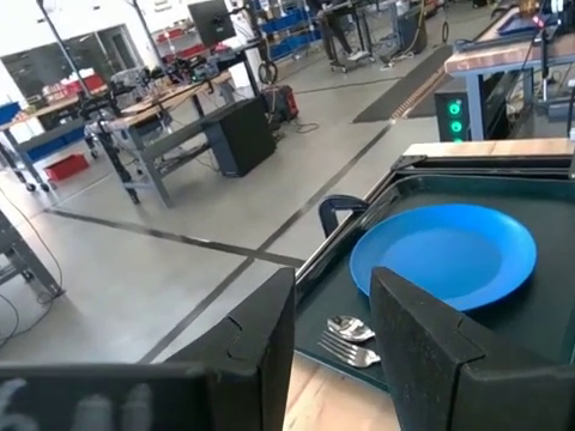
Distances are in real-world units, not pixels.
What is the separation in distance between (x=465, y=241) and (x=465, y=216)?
1.97 inches

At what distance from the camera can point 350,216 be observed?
699 mm

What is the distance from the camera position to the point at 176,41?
4.977 metres

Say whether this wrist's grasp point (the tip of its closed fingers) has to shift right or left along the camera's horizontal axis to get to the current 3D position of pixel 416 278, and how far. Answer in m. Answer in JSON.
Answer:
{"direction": "right", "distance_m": 0.166}

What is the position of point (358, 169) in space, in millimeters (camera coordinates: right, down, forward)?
(553, -356, 2987)

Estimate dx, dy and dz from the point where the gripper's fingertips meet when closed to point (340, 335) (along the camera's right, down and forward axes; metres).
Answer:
(0.052, 0.129, 0.369)

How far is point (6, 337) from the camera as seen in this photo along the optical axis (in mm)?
2485

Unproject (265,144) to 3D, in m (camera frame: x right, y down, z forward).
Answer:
(-0.209, -0.684, 3.752)

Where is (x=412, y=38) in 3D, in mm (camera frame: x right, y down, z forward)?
(1781, -2511, 5441)

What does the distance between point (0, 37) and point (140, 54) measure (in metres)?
1.665

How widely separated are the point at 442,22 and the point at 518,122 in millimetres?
4532

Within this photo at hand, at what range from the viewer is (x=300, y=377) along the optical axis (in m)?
0.460

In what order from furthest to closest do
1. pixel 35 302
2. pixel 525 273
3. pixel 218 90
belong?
pixel 218 90 > pixel 35 302 > pixel 525 273

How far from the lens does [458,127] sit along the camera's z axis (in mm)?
2390

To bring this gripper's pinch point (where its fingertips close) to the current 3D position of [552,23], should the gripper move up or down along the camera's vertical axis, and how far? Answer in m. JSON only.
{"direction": "up", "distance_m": 0.724}

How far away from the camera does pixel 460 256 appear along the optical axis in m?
0.541

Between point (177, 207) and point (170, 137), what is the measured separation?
2.056 ft

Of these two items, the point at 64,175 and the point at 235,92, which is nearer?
the point at 235,92

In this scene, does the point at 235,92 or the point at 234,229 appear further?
the point at 235,92

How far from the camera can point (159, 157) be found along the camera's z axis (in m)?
3.504

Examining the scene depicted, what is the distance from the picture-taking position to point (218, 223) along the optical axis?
2952 mm

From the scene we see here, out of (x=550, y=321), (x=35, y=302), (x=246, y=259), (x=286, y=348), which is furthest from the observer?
(x=35, y=302)

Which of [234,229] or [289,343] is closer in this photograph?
[289,343]

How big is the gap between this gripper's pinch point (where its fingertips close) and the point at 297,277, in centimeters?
49.7

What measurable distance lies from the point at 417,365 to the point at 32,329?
2.985m

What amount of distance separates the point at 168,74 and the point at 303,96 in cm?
212.3

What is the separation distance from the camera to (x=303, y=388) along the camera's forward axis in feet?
1.458
